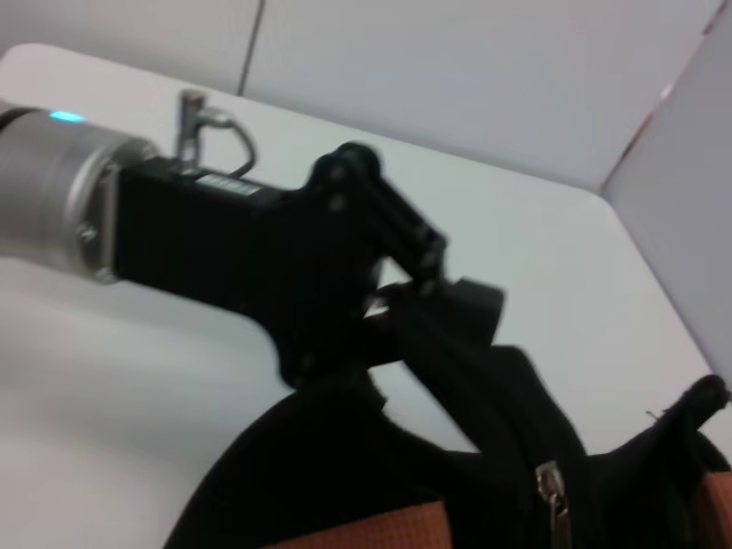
Q: Distance from the spot at pixel (92,381) to the spot at pixel (191,81) in inches?
A: 14.6 inches
Q: Tell me how far into the scene the spot at pixel (276,288) sits, measured from the camera. [inches]
A: 10.1 inches
Q: I want to know how far the spot at pixel (334,58) is from the spot at pixel (127,259). [inches]
A: 17.1 inches
Q: Which one is farther, camera-wise: the spot at pixel (334,58) or the spot at pixel (127,259)?
A: The spot at pixel (334,58)
Q: How far is the spot at pixel (48,41) from me, looking through this camera in inches?
A: 24.2 inches
Q: Say the depth of the spot at pixel (638,287). [inches]
A: 25.2 inches
Q: Roughly how far is the spot at pixel (48,41) from the spot at pixel (638,287) in the actual scene in inches?
A: 22.6 inches
Q: Depth comparison between the spot at pixel (92,381) and the spot at pixel (191,81): which is farther?
A: The spot at pixel (191,81)
